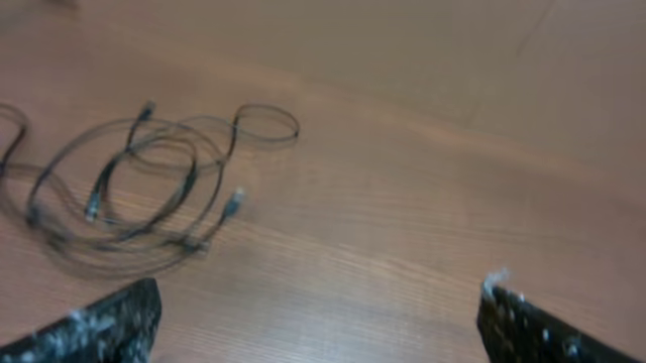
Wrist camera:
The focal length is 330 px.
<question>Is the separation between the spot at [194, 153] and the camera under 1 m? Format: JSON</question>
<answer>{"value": true}</answer>
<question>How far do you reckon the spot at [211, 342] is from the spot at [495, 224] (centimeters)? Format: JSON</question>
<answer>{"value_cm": 44.6}</answer>
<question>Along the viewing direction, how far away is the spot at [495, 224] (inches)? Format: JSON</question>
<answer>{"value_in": 20.7}</answer>
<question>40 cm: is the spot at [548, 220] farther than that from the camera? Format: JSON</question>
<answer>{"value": true}</answer>
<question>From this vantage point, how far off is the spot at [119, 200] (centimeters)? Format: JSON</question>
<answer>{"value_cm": 39.1}</answer>
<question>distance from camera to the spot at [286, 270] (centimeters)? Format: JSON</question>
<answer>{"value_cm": 38.5}</answer>
